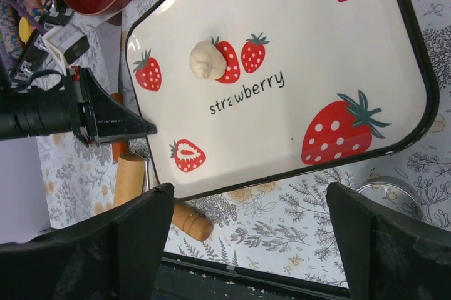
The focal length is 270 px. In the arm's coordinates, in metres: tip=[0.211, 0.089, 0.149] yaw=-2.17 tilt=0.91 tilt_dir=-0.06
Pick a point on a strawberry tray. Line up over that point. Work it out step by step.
Strawberry tray: pixel (322, 101)
Going straight down, the gripper lands at: (332, 154)
Error right in the picture: about -0.012 m
Error up in the picture: about 0.053 m
Picture right, in the arm's axes = (cos(yaw), sin(yaw)) = (cos(-2.17), sin(-2.17)) = (-0.564, -0.826)
Picture up, in the arm's axes = (-sin(yaw), cos(yaw)) = (0.826, -0.564)
Move = error right * picture right + error up * picture up = -0.012 * (-0.564, -0.826) + 0.053 * (0.826, -0.564) = (0.051, -0.020) m
Target = tip + move = (0.211, 0.089) + (0.051, -0.020) = (0.262, 0.069) m
Length of the move = sqrt(0.051^2 + (-0.020)^2) = 0.055 m
Already lined up (within 0.02 m)? 0.055 >= 0.02, so no
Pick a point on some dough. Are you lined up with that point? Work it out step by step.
Dough: pixel (207, 62)
Going straight down, the gripper lands at: (332, 154)
Error right in the picture: about -0.140 m
Error up in the picture: about 0.101 m
Picture right, in the arm's axes = (cos(yaw), sin(yaw)) = (cos(-2.17), sin(-2.17)) = (-0.564, -0.826)
Picture up, in the arm's axes = (-sin(yaw), cos(yaw)) = (0.826, -0.564)
Move = error right * picture right + error up * picture up = -0.140 * (-0.564, -0.826) + 0.101 * (0.826, -0.564) = (0.162, 0.059) m
Target = tip + move = (0.211, 0.089) + (0.162, 0.059) = (0.373, 0.148) m
Length of the move = sqrt(0.162^2 + 0.059^2) = 0.172 m
Lined up (within 0.02 m)? 0.172 >= 0.02, so no
